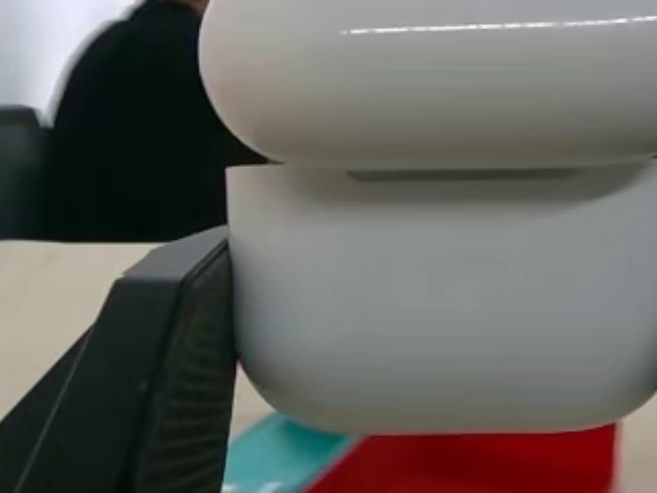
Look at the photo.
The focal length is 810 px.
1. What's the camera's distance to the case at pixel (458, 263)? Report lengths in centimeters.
The camera is separated from the case at pixel (458, 263) by 8.4 centimeters.
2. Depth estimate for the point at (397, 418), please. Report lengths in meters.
Measured from the camera, the point at (397, 418) is 0.089 meters away.
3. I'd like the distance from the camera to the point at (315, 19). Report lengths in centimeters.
The z-distance from the camera to the point at (315, 19) is 7.5 centimeters.
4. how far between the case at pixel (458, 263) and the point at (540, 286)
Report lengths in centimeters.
Taking depth into account, the case at pixel (458, 263) and the point at (540, 286) are 0.9 centimeters apart.
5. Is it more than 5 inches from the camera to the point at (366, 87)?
No
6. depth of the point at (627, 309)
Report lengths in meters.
The distance from the camera to the point at (627, 309) is 0.082 meters.
